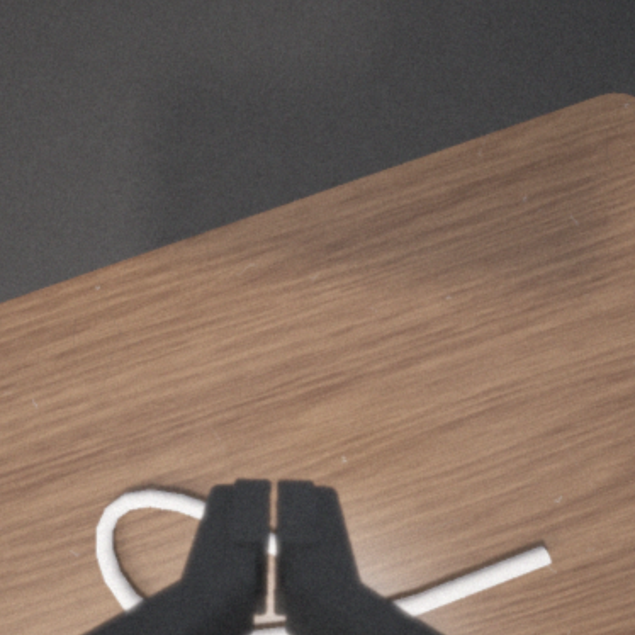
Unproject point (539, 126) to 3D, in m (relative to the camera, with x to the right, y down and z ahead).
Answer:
(0.098, -0.085, 0.276)

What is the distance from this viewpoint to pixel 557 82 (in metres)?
0.279

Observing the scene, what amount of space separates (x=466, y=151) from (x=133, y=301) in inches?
6.41

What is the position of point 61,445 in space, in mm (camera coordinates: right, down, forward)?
(-111, 56, 268)

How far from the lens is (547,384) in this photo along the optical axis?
0.262 metres

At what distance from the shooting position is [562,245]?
10.59 inches

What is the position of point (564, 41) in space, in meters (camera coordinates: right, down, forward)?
(0.111, -0.125, 0.281)

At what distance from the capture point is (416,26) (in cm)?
28.6

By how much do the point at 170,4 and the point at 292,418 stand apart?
0.206 metres

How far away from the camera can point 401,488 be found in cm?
25.9

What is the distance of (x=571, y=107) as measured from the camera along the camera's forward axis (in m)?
0.277

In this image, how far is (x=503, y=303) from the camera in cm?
26.7

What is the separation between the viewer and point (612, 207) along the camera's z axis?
270 millimetres

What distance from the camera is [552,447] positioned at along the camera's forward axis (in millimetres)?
258
